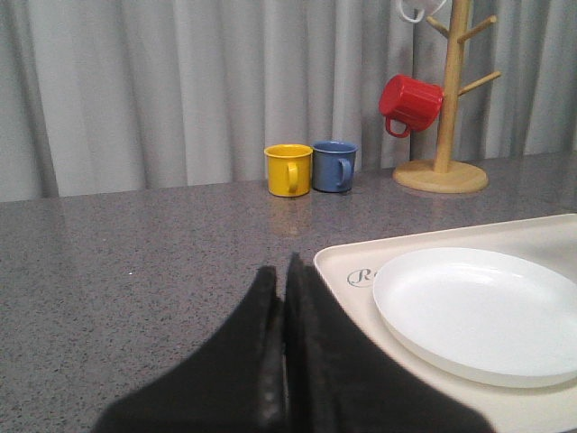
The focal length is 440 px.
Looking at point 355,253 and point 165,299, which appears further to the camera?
point 355,253

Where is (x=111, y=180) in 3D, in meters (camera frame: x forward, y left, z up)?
(0.721, 0.289, 0.025)

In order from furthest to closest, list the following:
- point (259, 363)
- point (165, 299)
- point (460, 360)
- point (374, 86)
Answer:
1. point (374, 86)
2. point (165, 299)
3. point (460, 360)
4. point (259, 363)

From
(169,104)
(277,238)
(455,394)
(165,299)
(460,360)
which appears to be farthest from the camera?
(169,104)

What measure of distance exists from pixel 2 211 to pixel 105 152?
0.553 feet

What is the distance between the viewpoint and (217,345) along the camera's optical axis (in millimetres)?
78

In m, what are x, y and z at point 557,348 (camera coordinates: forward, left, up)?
(0.349, -0.210, -0.119)

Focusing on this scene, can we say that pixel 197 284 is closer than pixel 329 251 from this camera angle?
Yes

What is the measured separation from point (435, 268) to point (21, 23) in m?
0.647

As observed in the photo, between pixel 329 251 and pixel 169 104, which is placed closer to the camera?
pixel 329 251

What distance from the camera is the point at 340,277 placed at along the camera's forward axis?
1.515ft

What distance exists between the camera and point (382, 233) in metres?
0.569

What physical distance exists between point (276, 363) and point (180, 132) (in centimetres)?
69.2

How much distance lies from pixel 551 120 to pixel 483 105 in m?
0.145

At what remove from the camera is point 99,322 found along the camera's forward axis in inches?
15.80

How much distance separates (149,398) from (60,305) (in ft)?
1.400

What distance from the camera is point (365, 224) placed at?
59.4 centimetres

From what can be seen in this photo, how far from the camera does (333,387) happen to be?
65 mm

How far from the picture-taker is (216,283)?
45.9 centimetres

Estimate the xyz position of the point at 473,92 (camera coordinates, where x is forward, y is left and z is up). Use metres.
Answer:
(0.830, -0.344, 0.194)

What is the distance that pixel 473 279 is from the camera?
1.472ft

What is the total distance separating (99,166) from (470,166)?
632 millimetres

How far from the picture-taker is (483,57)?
81.6cm
